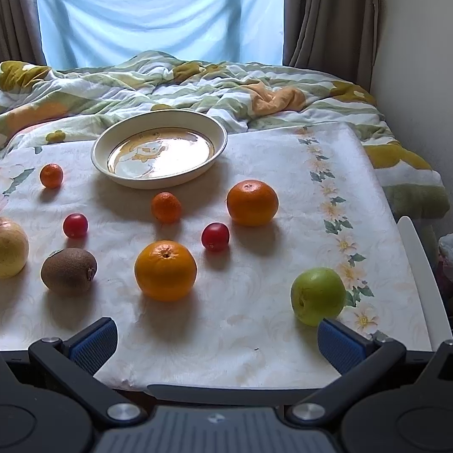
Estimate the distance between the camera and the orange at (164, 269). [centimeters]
Approx. 27.5 cm
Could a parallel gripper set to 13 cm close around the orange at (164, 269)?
Yes
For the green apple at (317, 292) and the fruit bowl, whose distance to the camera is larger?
The fruit bowl
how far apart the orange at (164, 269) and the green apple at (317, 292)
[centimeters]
Approx. 13.4 cm
